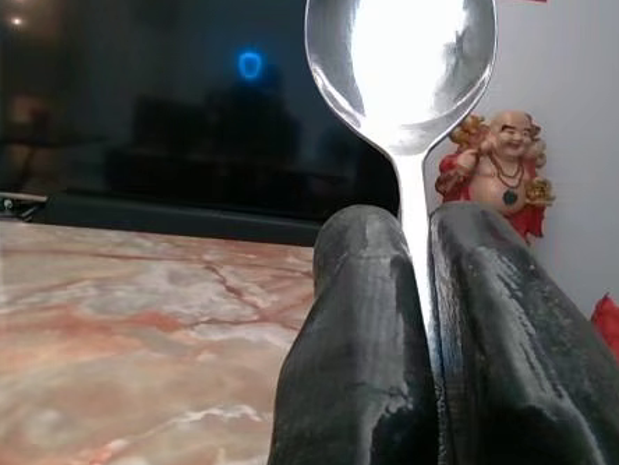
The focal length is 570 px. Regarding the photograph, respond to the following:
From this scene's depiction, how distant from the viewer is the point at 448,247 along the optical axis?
8.2 centimetres

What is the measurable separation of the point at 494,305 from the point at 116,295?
0.65 m

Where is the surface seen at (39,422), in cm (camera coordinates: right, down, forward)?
(-19.5, 13.7, 40.9)

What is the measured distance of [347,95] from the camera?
0.382 ft

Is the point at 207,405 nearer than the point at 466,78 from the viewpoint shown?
No

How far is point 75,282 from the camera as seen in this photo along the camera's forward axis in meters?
0.69

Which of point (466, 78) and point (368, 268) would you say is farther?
point (466, 78)

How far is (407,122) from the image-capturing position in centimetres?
11.3

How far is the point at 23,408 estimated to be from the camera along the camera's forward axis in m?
0.42

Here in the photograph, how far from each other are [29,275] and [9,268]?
1.66 inches

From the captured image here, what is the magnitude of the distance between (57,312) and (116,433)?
23.8 centimetres

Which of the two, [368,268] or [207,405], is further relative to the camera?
[207,405]

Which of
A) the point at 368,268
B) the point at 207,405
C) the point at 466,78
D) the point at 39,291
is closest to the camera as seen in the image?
the point at 368,268

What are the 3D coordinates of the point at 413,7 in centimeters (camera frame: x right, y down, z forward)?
(2.2, -4.7, 11.5)

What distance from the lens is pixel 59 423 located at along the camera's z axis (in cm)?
40.9

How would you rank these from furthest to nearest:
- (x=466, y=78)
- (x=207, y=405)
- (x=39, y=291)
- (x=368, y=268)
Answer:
(x=39, y=291) → (x=207, y=405) → (x=466, y=78) → (x=368, y=268)

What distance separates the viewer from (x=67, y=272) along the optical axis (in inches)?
28.26

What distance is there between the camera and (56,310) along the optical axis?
1.970 ft

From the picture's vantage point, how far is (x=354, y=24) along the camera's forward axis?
0.12 m

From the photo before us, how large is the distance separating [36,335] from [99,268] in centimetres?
21.6

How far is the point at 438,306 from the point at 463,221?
0.01m

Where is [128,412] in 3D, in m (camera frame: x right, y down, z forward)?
(-0.138, 0.137, 0.430)

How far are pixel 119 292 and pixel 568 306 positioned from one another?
2.169 ft
